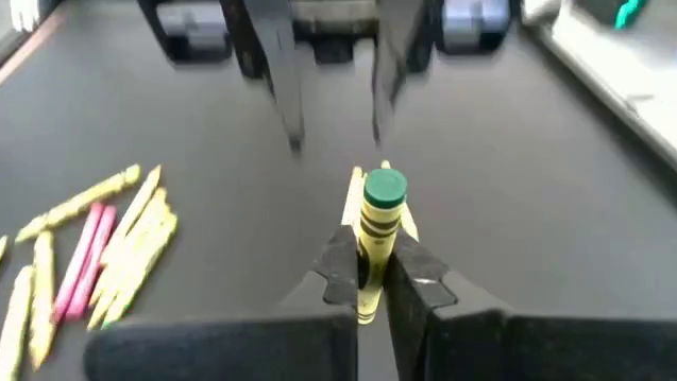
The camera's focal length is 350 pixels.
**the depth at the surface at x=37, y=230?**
Depth: 25.5 centimetres.

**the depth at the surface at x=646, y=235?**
Depth: 31.2 centimetres.

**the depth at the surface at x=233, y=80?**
Depth: 41.0 centimetres.

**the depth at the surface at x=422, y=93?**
Depth: 42.8 centimetres.

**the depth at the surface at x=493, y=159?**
Depth: 36.0 centimetres.

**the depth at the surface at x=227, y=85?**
Depth: 40.3 centimetres.

